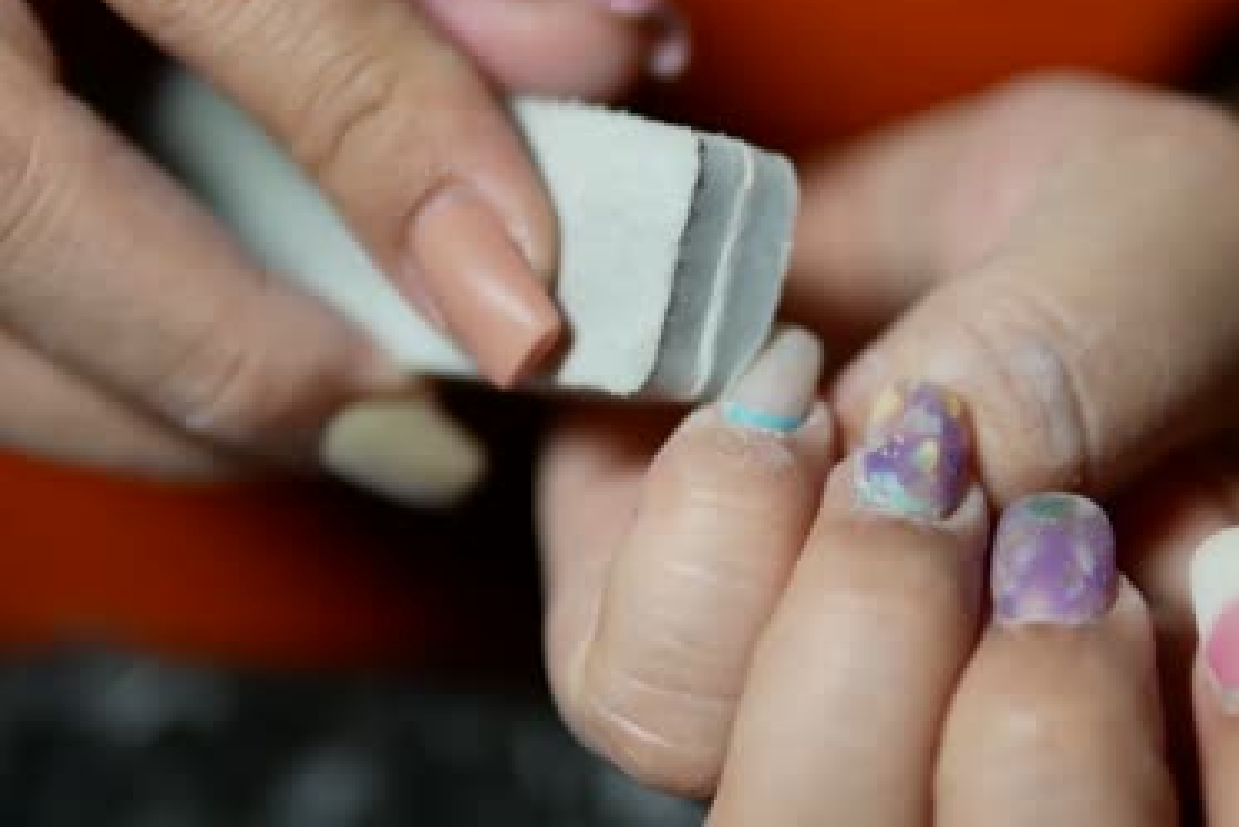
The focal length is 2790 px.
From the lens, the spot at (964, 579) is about 24.3 cm away.
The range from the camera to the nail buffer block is 25.8 cm.
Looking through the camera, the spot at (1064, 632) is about 24.0 cm away.
